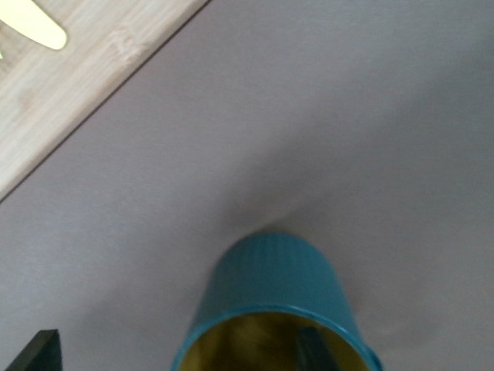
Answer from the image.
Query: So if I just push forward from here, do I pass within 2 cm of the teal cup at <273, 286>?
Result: Nope.
